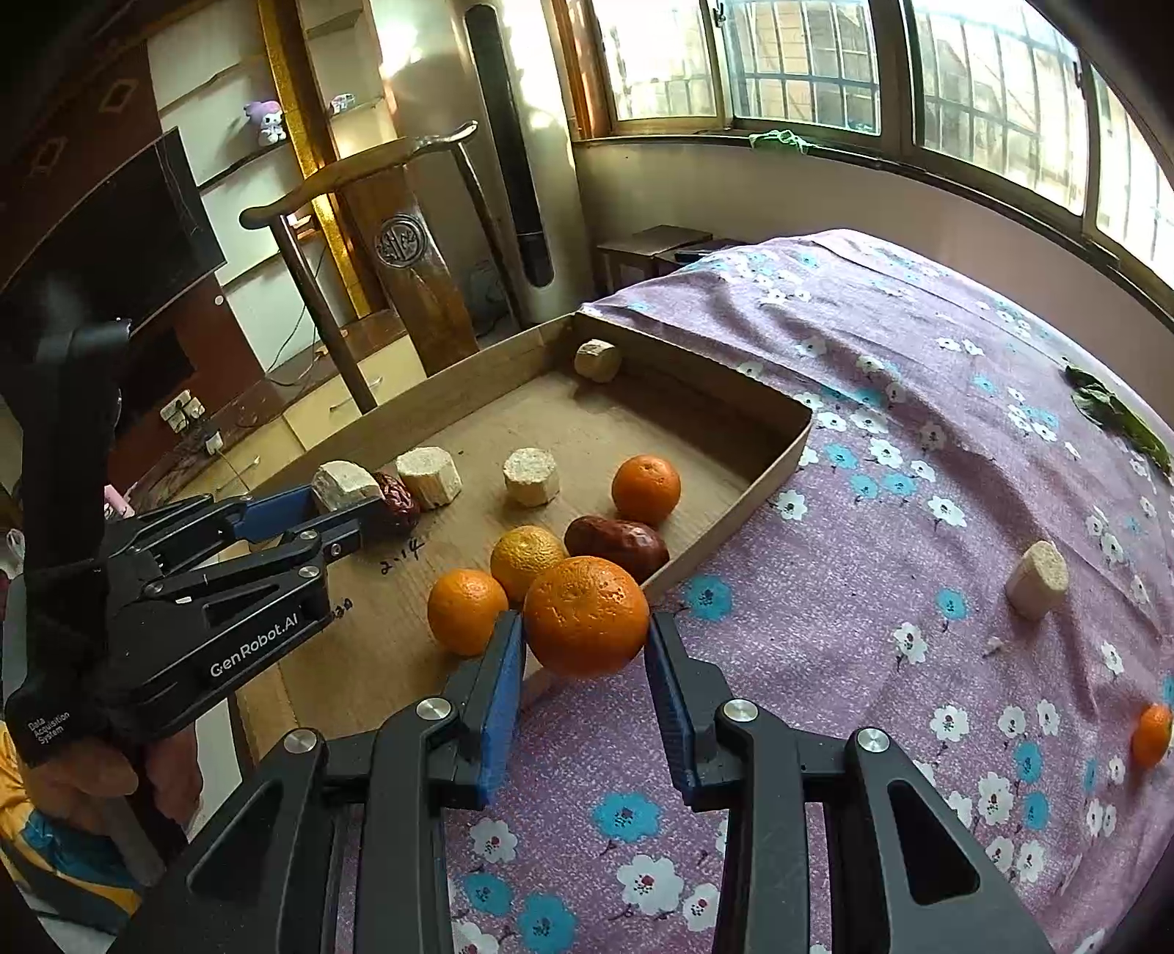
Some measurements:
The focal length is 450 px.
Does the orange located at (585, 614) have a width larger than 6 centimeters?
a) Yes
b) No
b)
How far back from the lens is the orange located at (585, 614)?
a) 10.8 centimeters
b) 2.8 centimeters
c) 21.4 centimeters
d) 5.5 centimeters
a)
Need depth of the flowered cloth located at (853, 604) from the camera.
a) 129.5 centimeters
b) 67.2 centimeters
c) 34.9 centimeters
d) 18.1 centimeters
d)
